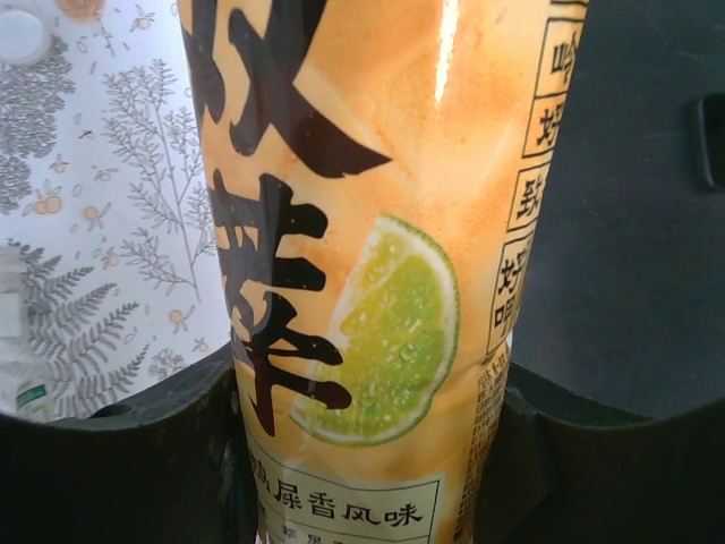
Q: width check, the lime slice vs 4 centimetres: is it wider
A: No
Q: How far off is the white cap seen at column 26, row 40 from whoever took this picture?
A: 29.2 centimetres
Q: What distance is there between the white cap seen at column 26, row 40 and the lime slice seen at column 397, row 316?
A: 36.0 centimetres
